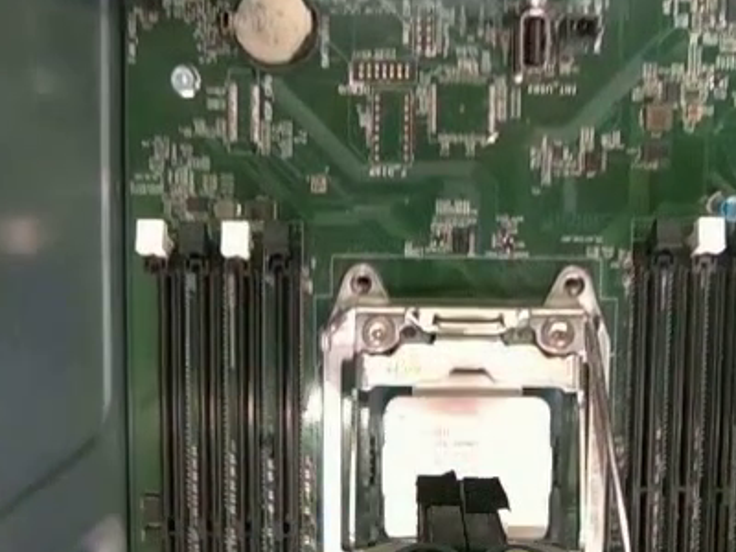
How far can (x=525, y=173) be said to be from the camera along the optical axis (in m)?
0.191

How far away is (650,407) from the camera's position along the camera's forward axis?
194mm

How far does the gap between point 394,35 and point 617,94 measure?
0.201 ft

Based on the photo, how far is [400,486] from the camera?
0.194 metres

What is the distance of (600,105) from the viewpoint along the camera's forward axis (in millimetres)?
188

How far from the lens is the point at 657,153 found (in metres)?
0.187

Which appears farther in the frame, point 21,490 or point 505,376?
point 505,376

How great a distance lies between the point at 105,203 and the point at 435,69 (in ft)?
0.306

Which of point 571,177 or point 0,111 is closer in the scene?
point 0,111

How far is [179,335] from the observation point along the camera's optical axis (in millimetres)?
200

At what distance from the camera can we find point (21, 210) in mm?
155

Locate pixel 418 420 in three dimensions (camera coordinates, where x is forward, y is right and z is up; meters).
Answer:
(0.192, 0.013, -0.037)

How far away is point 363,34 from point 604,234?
8.4 centimetres

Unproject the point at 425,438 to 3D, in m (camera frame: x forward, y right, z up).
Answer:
(0.193, 0.015, -0.042)

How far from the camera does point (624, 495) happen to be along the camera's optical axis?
19.9 cm

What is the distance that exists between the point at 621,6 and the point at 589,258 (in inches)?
2.66

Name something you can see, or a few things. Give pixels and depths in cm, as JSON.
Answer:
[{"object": "green motherboard", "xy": [457, 109], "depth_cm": 19.0}, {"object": "cpu", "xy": [438, 446], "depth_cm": 19.3}]
